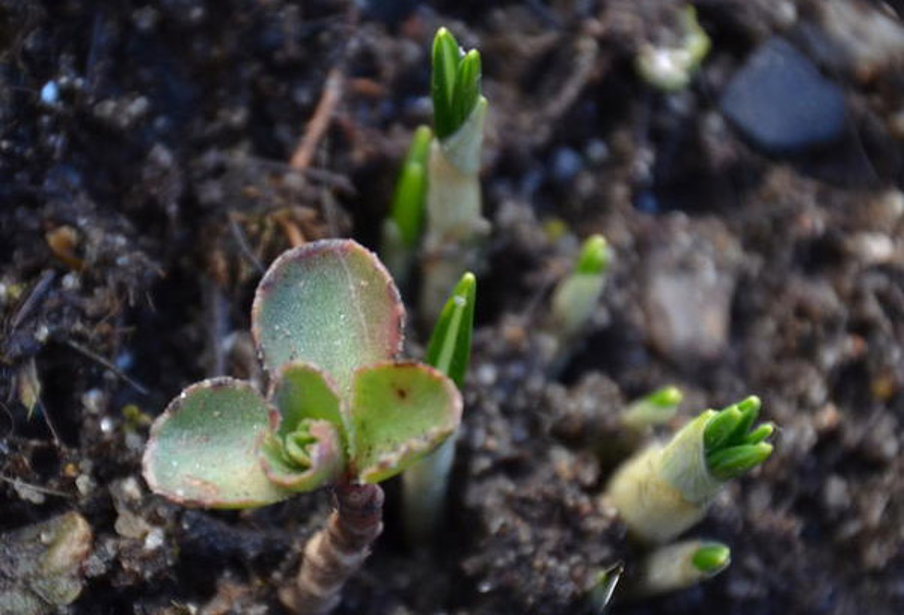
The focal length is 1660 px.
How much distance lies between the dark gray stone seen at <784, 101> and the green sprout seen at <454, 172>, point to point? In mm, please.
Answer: 69 mm
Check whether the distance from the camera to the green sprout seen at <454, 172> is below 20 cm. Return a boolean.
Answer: False
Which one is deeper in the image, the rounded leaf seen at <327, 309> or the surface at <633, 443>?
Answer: The surface at <633, 443>
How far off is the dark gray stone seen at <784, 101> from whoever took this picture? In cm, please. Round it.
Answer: 28 cm
